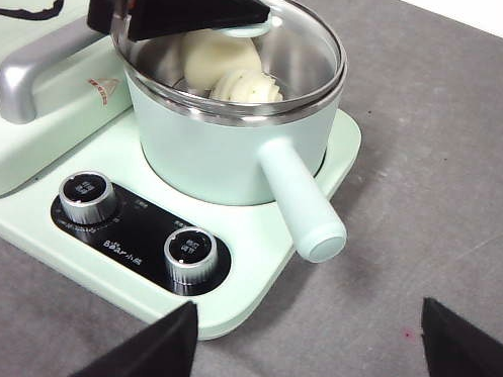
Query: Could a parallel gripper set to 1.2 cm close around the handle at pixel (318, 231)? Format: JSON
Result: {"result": false}
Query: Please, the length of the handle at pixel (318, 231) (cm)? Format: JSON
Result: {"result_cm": 8.6}
